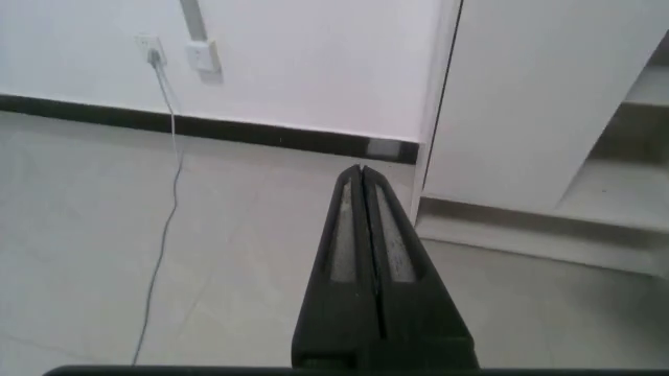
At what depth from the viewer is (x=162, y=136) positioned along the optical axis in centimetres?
96.8

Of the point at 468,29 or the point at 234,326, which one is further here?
the point at 234,326

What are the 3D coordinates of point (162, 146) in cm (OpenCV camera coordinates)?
(-46.7, -12.6, 94.2)

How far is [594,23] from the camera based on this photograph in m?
0.38

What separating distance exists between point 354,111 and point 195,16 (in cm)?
40.2

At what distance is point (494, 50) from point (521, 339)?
466mm

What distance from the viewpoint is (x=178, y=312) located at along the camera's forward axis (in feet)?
2.06

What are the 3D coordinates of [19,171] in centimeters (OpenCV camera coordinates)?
(-83.8, -5.4, 90.7)

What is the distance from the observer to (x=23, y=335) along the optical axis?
2.025ft

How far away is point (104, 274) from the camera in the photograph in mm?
687

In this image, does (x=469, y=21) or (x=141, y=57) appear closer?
(x=469, y=21)

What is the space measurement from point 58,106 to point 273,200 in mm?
770

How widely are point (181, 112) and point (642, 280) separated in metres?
1.11

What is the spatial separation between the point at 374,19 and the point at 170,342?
27.98 inches

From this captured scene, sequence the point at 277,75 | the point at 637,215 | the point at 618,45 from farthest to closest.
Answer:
1. the point at 277,75
2. the point at 637,215
3. the point at 618,45

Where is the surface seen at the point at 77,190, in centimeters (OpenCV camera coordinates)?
(-63.7, -0.3, 85.1)

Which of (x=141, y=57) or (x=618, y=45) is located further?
(x=141, y=57)

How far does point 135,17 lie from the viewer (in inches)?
30.30

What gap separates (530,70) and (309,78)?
47.2 centimetres

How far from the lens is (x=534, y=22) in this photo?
39.2 centimetres

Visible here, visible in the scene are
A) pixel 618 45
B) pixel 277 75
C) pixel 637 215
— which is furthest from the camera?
pixel 277 75

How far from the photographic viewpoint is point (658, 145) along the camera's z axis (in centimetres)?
64.4

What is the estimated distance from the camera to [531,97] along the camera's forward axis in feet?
1.49
